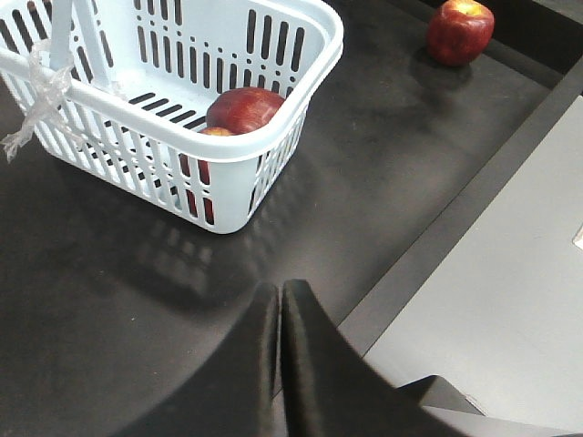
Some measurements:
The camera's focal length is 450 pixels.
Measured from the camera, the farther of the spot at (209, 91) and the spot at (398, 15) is the spot at (398, 15).
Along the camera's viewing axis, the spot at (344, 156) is 49.5 cm out.
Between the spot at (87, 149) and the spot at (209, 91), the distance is 16.6 cm.
